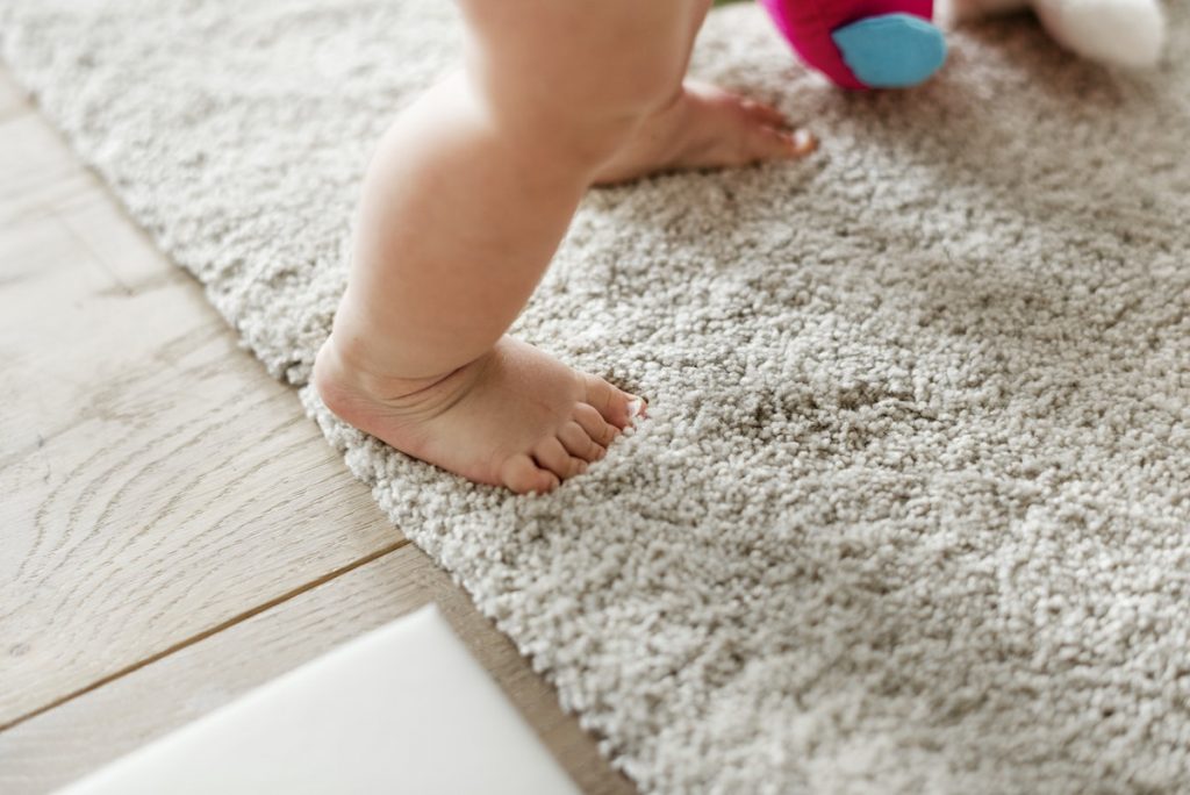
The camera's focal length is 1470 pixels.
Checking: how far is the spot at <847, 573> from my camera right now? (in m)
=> 0.535 metres
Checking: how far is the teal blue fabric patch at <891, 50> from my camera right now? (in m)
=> 0.668 metres
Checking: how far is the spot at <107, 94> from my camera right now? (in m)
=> 0.723 metres
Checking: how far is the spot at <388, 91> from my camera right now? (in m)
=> 0.729 metres
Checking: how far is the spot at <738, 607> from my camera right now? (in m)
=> 0.527 metres
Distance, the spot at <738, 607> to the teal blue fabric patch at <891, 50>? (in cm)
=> 28.4 centimetres
